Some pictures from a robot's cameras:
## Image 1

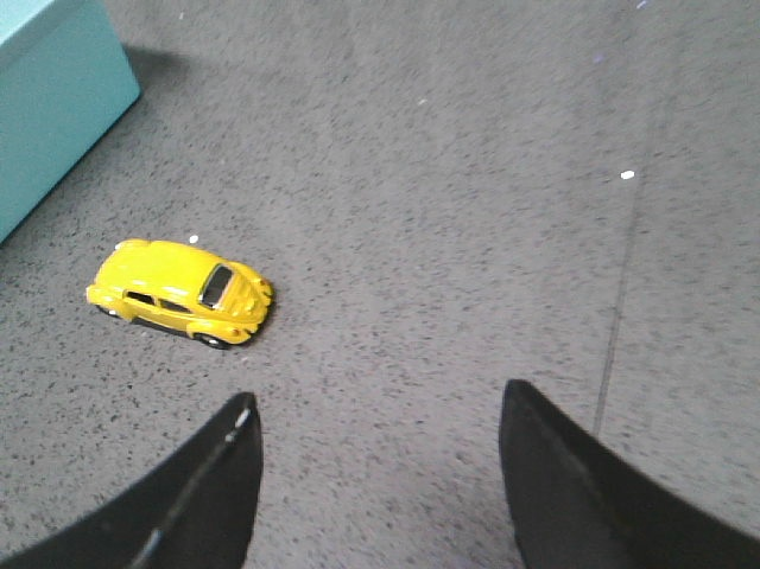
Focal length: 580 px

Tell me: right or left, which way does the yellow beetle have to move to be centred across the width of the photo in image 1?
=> Right
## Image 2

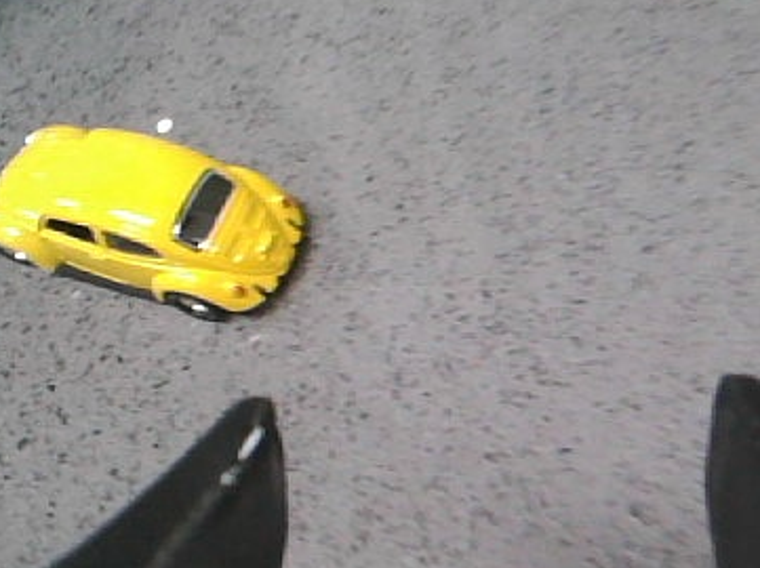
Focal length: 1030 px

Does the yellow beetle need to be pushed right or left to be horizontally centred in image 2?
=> Right
